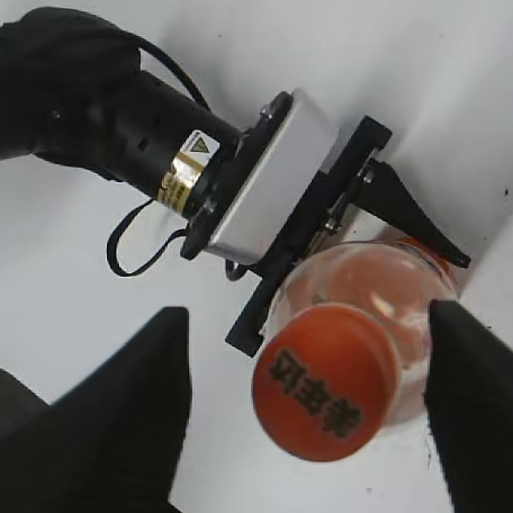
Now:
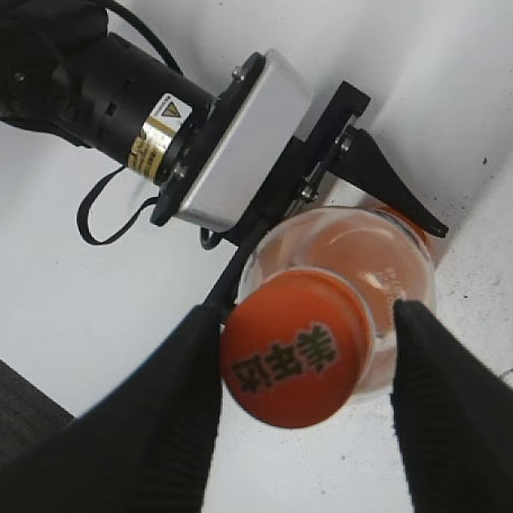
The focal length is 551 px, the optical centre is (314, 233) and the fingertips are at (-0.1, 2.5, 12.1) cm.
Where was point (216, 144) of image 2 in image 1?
[244, 180]
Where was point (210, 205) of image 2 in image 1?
[239, 239]
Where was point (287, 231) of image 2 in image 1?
[314, 266]
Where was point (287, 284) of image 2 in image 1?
[315, 319]
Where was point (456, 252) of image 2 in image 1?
[479, 283]
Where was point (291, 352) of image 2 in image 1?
[319, 387]
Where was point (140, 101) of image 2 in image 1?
[170, 137]
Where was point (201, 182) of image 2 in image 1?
[230, 217]
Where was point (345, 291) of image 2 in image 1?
[372, 327]
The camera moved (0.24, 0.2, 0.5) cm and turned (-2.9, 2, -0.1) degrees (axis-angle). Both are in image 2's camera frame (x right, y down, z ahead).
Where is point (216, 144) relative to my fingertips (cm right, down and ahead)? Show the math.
Same point in image 1: (244, 180)
Lens distortion: small
With the camera's turn undone = (244, 180) rotated by (2.9, -2, 0.1) degrees = (224, 151)
Parallax in x = 224 - 216 = 8 px, too small to triangulate
Depth ≈ 20.6 cm
Right of the camera = (x - centre x) × depth / focal length = (216 - 314) × 20.6 / 551 = -3.7 cm
Down from the camera = (y - centre y) × depth / focal length = (144 - 233) × 20.6 / 551 = -3.3 cm
From the fingertips = (right, down, depth) - fingertips = (-3.7, -3.3, 20.6) - (-0.1, 2.5, 12.1) = (-3.6, -5.8, 8.5) cm
Would the fingertips close on that exact spot? no
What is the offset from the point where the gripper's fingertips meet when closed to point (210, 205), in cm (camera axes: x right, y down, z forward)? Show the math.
Same point in image 1: (239, 239)
Lens distortion: small
With the camera's turn undone = (239, 239) rotated by (2.9, -2, 0.1) degrees = (219, 211)
Parallax in x = 219 - 210 = 9 px, too small to triangulate
Depth ≈ 20.6 cm
Right of the camera = (x - centre x) × depth / focal length = (210 - 314) × 20.6 / 551 = -3.9 cm
Down from the camera = (y - centre y) × depth / focal length = (205 - 233) × 20.6 / 551 = -1.0 cm
From the fingertips = (right, down, depth) - fingertips = (-3.9, -1.0, 20.6) - (-0.1, 2.5, 12.1) = (-3.8, -3.5, 8.5) cm
Would the fingertips close on that exact spot? no
